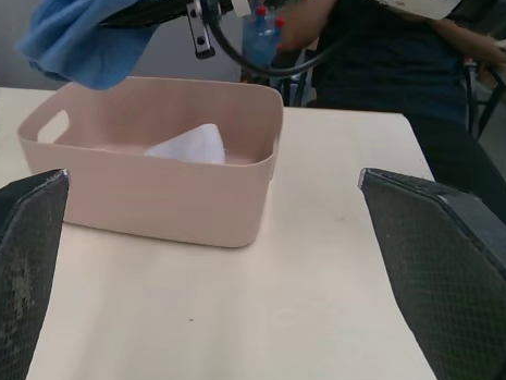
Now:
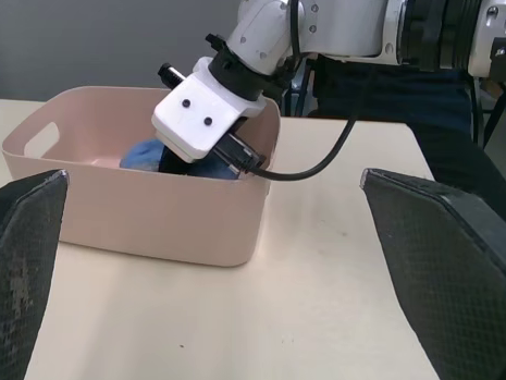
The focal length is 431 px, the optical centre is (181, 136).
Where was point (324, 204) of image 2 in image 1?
[324, 190]
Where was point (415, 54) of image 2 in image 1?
moved
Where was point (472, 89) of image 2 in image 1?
[468, 81]
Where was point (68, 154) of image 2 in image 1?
[78, 140]
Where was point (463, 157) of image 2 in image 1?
[461, 147]
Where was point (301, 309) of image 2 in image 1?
[301, 288]
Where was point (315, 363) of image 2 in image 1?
[313, 336]
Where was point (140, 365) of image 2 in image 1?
[150, 337]
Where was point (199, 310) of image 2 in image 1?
[204, 288]
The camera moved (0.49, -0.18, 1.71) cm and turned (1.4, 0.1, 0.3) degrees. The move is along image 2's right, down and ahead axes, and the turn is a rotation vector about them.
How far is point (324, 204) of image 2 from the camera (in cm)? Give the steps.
Same point in image 1: (324, 190)
Lens distortion: small
With the camera's turn undone = (324, 190) rotated by (-1.4, -0.1, -0.3) degrees = (324, 200)
Parallax in y = 200 − 204 = -4 px, too small to triangulate
Depth ≈ 43.4 cm
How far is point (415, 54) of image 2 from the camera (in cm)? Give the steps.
Same point in image 1: it moved, so can't triangulate
Depth ≈ 27.2 cm
